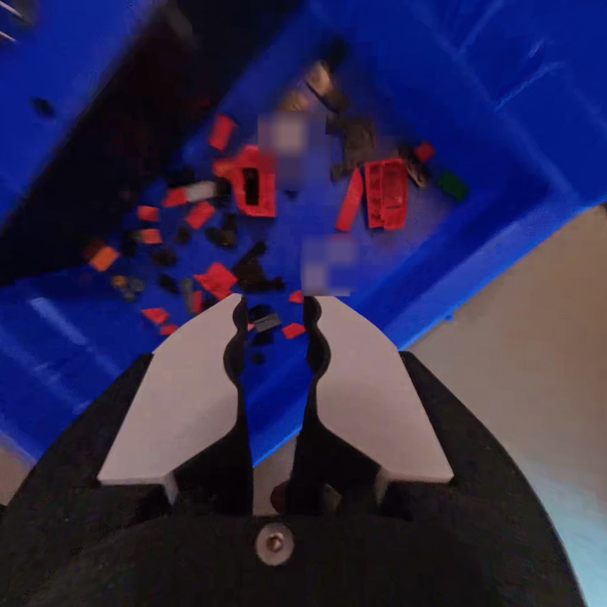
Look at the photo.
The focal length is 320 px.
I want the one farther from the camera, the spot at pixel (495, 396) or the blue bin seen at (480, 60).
The spot at pixel (495, 396)
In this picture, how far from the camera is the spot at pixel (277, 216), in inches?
7.3 in
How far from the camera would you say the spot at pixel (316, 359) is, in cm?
10.5 cm
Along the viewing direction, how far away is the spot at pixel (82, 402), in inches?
5.2 in
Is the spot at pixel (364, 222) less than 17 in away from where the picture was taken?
Yes
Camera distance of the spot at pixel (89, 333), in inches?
6.1 in
